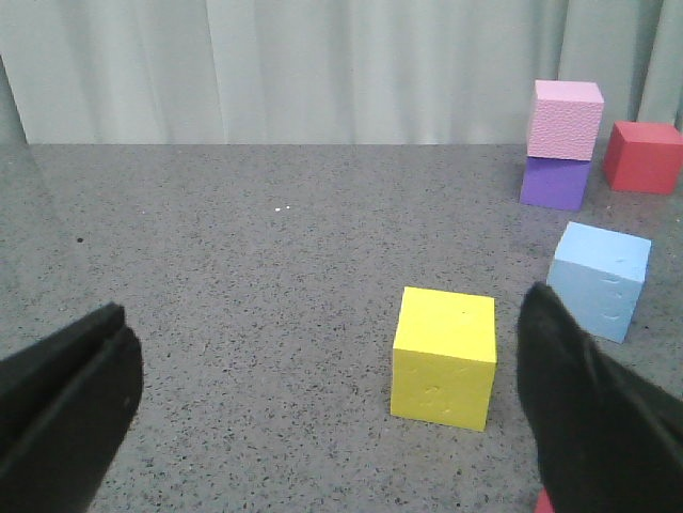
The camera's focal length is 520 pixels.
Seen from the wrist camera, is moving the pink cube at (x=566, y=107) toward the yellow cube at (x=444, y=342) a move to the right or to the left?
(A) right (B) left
B
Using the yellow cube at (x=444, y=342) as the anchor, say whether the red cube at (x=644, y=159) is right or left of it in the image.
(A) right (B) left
A
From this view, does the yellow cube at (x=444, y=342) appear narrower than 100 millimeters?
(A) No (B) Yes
B
